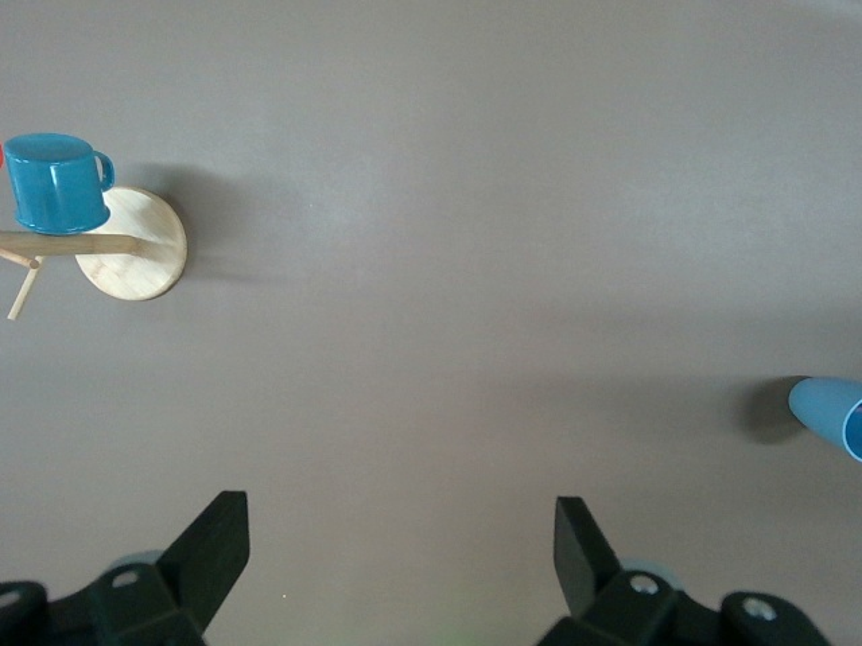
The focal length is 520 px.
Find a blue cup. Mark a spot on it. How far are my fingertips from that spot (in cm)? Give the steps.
Where the fingertips would meet: pixel (402, 525), depth ≈ 16.4 cm
Blue cup: pixel (58, 182), depth ≈ 45.3 cm
Forward = object depth - fingertip depth = 45.3 - 16.4 = 28.9 cm
Right of the fingertips ≈ -32.0 cm
Down from the fingertips ≈ -19.1 cm
Total distance = √(forward² + right² + down²) = √(28.9² + (-32.0)² + (-19.1)²) = 47.2 cm
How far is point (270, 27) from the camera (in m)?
0.570
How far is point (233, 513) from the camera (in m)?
0.142
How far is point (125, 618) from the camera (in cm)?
9.6
